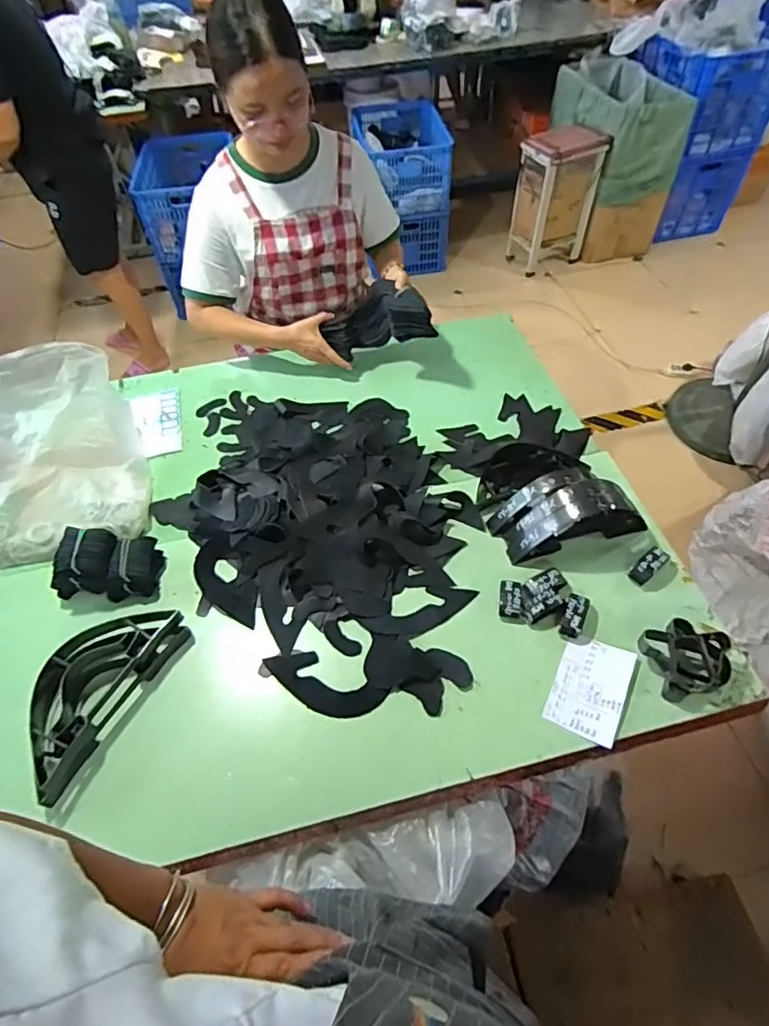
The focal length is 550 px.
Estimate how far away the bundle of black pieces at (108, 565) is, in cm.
94.6
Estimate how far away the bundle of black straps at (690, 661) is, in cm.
84.8
